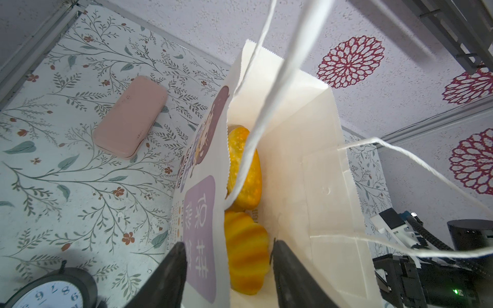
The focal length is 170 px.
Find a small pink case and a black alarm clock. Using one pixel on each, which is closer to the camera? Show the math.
Small pink case: at (120, 133), depth ~ 31.0 cm
Black alarm clock: at (65, 288), depth ~ 21.7 cm
Compare the depths: 21.7 < 31.0
Closer to the camera: black alarm clock
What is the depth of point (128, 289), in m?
0.267
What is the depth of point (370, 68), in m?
0.526
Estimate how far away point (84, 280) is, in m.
0.232
